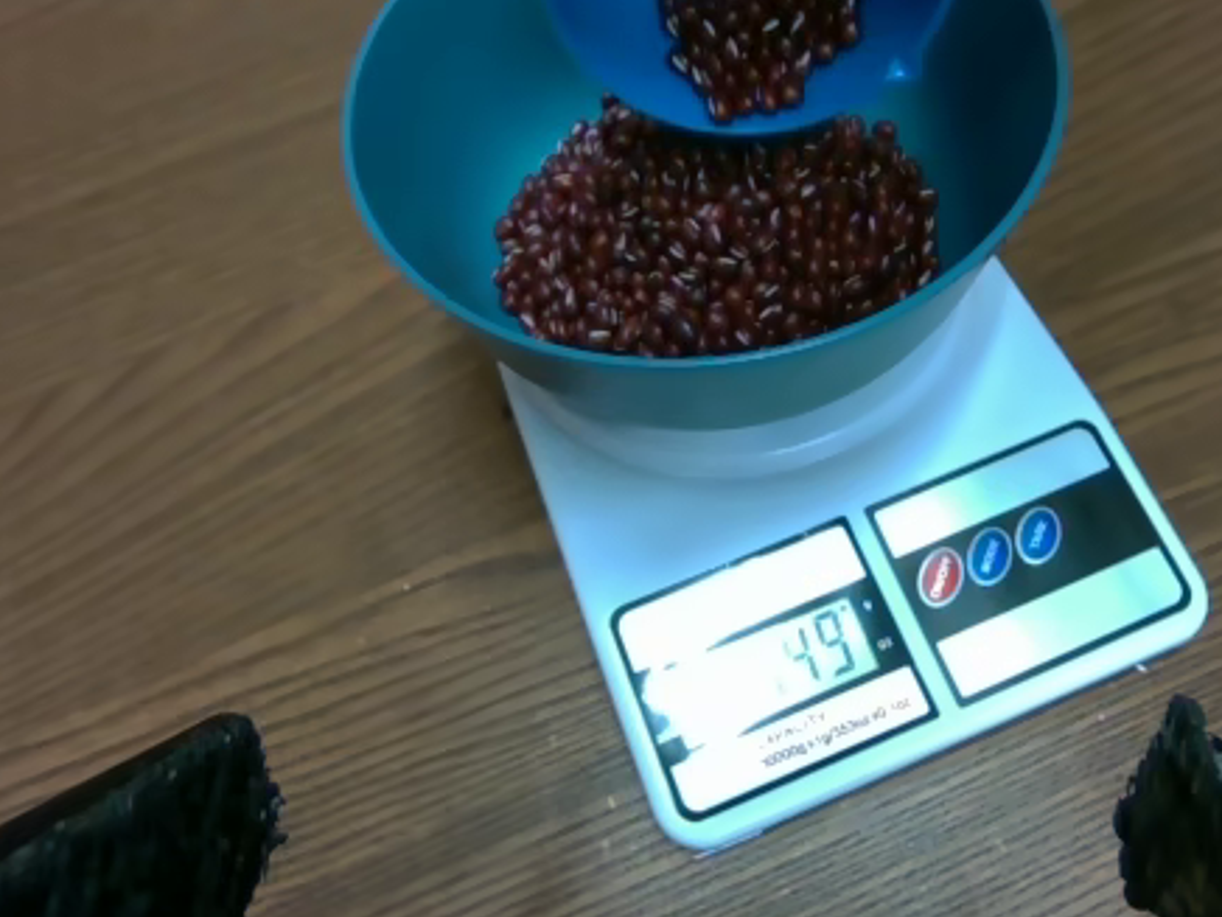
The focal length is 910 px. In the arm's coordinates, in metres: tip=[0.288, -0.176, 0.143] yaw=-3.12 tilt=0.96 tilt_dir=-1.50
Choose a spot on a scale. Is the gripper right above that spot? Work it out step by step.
Scale: at (1021, 559)
Going straight down, the gripper lands at: (758, 870)
Gap right in the image ≈ 0.071 m
Gap up in the image ≈ 0.072 m
Image right, in the arm's axes = (cos(yaw), sin(yaw)) = (cos(-3.12), sin(-3.12)) = (-1.000, -0.022)
Image up, in the arm's axes = (-sin(yaw), cos(yaw)) = (0.022, -1.000)
Move = gap right × image right + gap up × image up = 0.071 × (-1.000, -0.022) + 0.072 × (0.022, -1.000) = (-0.069, -0.074) m
Goal = tip + move = (0.288, -0.176) + (-0.069, -0.074) = (0.219, -0.250) m
Length of the move = √((-0.069)² + (-0.074)²) = 0.101 m
Lined up (within 0.02 m)? 0.101 ≥ 0.02, so no
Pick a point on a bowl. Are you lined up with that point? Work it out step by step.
Bowl: at (421, 136)
Going straight down, the gripper lands at: (758, 870)
Gap right in the image ≈ -0.082 m
Gap up in the image ≈ 0.170 m
Image right, in the arm's axes = (cos(yaw), sin(yaw)) = (cos(-3.12), sin(-3.12)) = (-1.000, -0.022)
Image up, in the arm's axes = (-sin(yaw), cos(yaw)) = (0.022, -1.000)
Move = gap right × image right + gap up × image up = -0.082 × (-1.000, -0.022) + 0.170 × (0.022, -1.000) = (0.086, -0.168) m
Goal = tip + move = (0.288, -0.176) + (0.086, -0.168) = (0.374, -0.344) m
Length of the move = √(0.086² + (-0.168)²) = 0.189 m
Lined up (within 0.02 m)? 0.189 ≥ 0.02, so no
